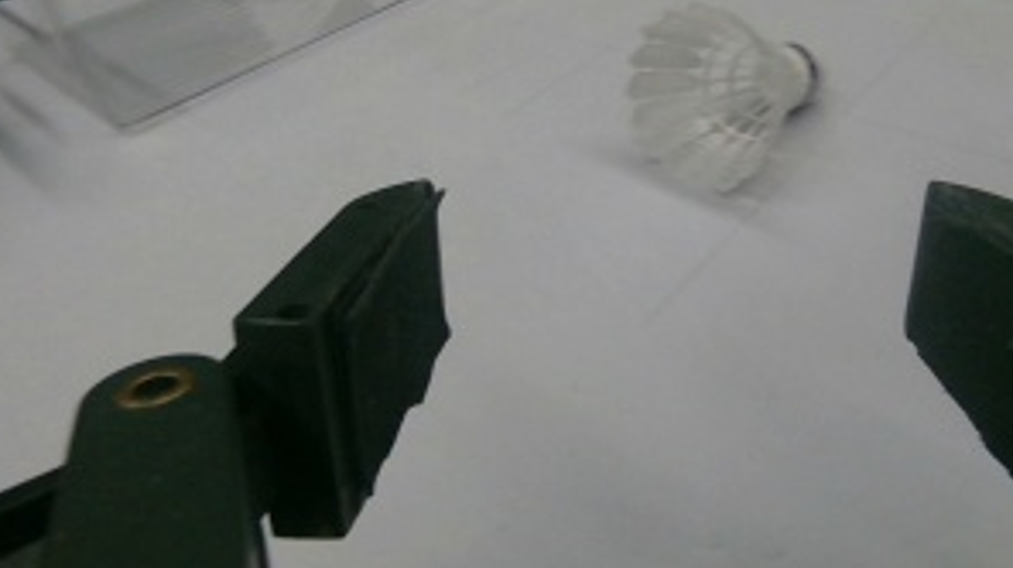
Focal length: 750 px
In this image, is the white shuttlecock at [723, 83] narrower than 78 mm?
yes
